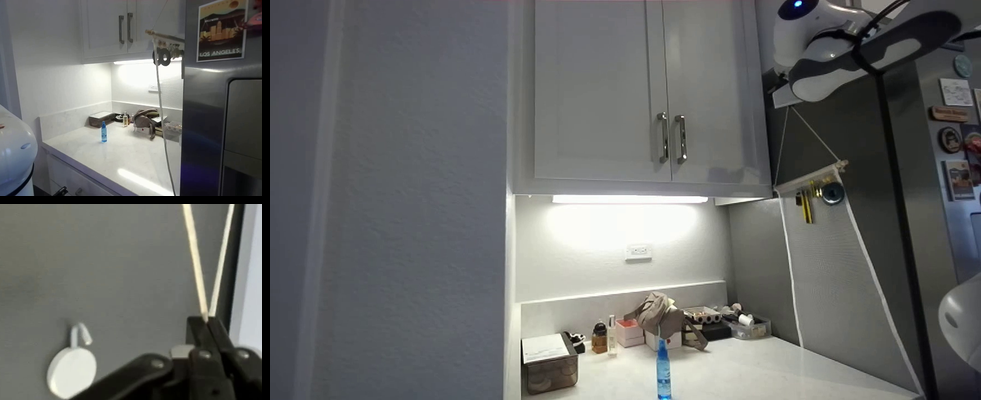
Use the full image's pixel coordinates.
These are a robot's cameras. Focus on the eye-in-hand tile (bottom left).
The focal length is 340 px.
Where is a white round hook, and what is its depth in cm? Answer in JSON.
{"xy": [71, 373], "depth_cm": 21.7}
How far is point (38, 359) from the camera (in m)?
0.206
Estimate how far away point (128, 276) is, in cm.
24.8
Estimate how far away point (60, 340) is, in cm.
21.5
